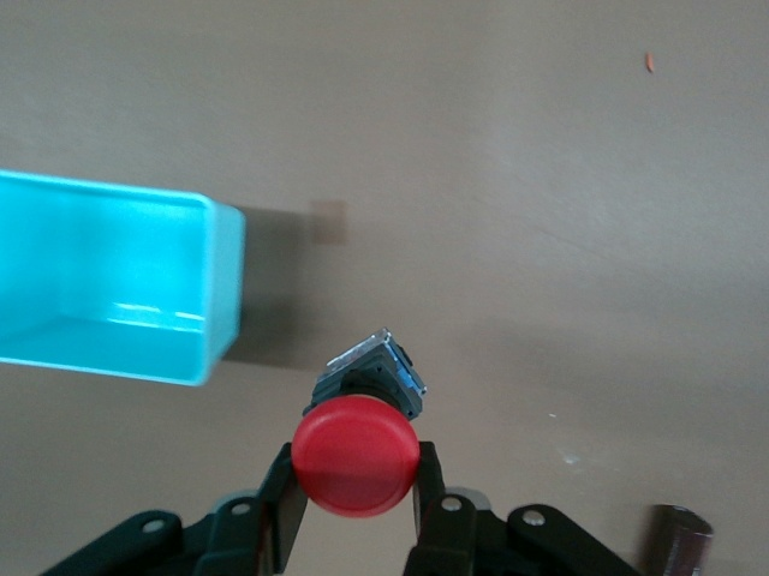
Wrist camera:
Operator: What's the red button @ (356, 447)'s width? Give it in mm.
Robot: Roughly 37 mm.
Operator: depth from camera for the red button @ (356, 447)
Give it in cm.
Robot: It's about 13.4 cm away.
